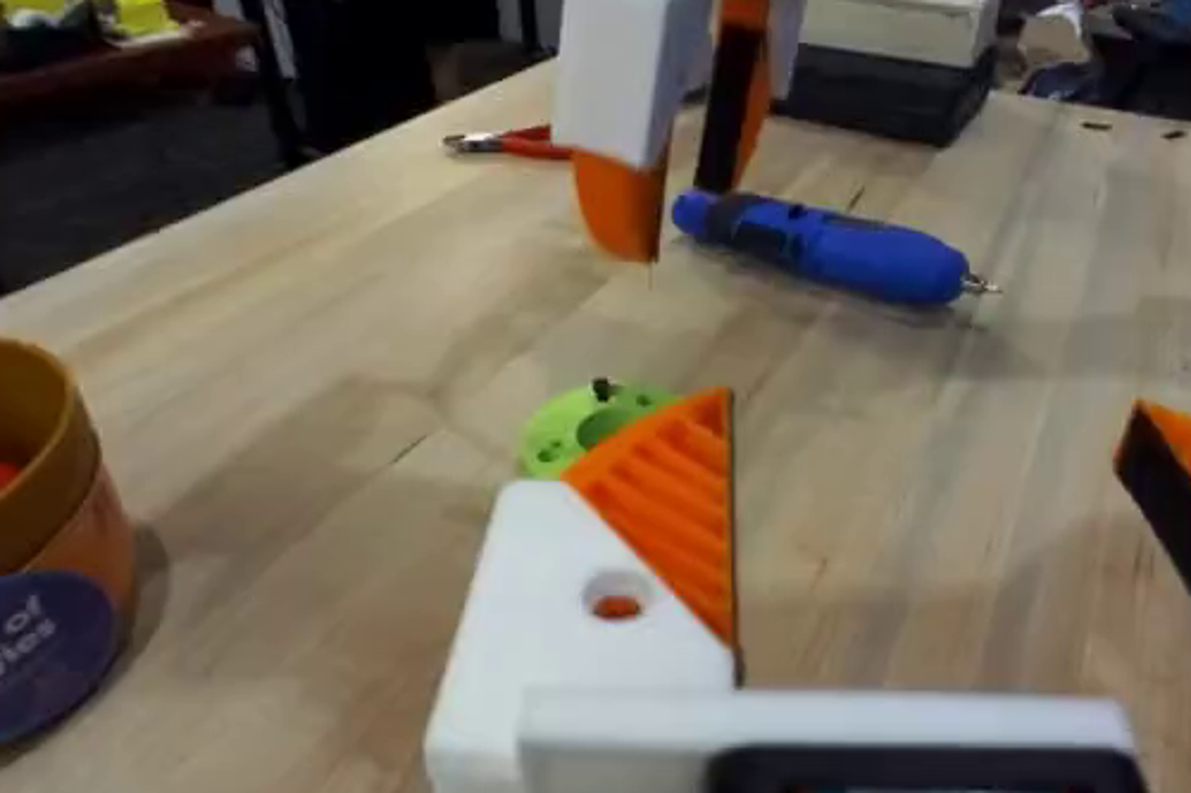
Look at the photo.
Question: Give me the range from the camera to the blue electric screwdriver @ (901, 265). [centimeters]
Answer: 53.0

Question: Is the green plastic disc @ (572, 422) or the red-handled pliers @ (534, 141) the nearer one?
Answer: green plastic disc

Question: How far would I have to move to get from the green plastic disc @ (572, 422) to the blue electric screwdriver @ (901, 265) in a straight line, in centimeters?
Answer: 23.2

